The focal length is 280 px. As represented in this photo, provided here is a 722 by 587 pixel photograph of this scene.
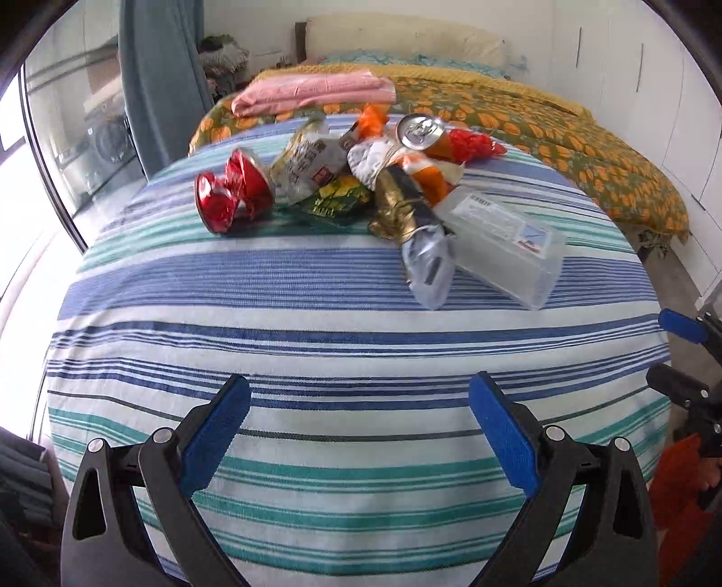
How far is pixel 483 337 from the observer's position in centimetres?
13.9

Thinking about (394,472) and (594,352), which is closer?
(394,472)

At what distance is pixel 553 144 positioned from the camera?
0.458 m

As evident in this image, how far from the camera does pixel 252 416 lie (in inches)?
4.48

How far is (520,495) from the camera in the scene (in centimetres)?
8.5

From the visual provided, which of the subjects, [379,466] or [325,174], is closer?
[379,466]

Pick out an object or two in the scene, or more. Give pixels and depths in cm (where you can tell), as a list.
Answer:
- clear plastic box (506, 244)
- striped cloth (343, 316): 15.0 cm
- silver-topped can (420, 132): 24.1 cm
- crushed red can (233, 194): 16.4 cm

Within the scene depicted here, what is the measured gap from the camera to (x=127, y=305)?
157 mm

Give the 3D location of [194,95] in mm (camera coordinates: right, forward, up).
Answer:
(-1082, 1170, 1347)

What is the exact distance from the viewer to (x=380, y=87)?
17.69 inches

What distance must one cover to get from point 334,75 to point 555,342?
625 millimetres

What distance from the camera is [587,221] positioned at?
225 mm

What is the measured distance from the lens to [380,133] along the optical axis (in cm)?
18.8

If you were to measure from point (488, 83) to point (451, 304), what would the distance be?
137.4cm

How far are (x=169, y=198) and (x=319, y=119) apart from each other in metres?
0.201

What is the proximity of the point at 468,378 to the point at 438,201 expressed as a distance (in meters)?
0.117

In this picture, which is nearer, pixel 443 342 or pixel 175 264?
pixel 443 342

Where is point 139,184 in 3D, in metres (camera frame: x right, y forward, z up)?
(-1.549, 1.344, 0.827)
